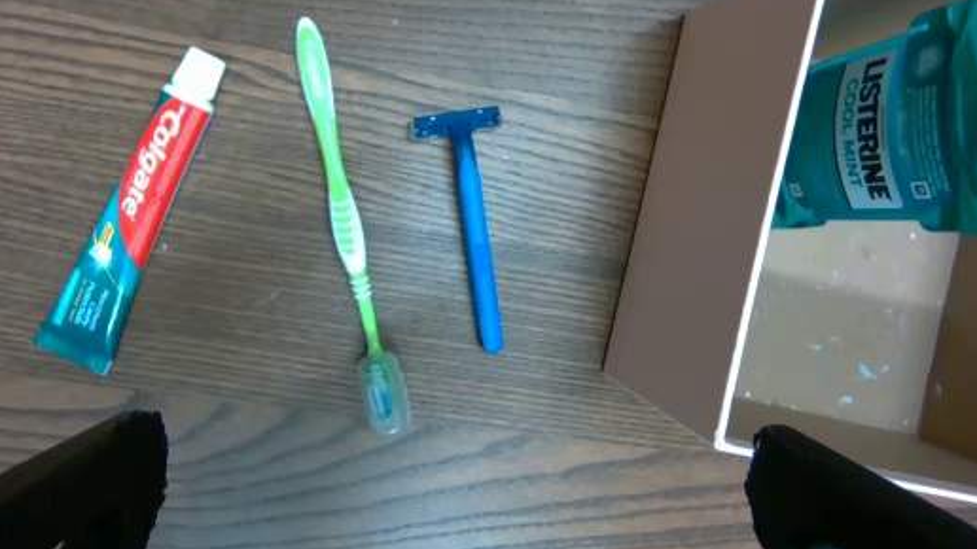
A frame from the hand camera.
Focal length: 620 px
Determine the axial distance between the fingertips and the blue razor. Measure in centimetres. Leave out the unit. 20.1
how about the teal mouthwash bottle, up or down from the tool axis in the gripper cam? up
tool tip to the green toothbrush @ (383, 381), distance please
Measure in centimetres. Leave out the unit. 17.6
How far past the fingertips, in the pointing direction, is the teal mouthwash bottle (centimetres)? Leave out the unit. 11.5
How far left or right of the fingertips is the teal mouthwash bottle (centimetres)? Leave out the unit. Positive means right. 14.9
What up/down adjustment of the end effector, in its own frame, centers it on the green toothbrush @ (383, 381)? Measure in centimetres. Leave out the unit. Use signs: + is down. 10.4
